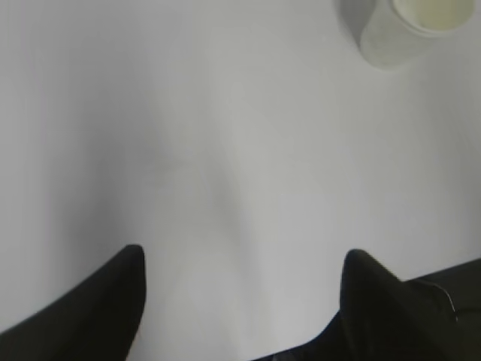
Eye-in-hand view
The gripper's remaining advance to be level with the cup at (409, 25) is 21 cm.
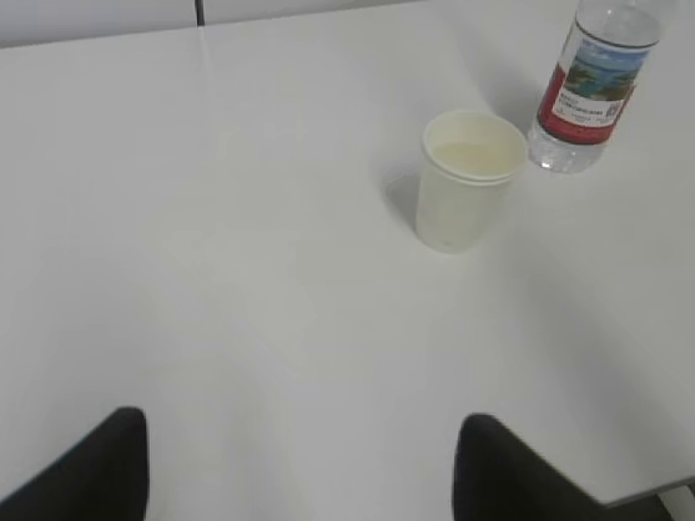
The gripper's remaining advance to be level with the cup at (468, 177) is 30 cm.
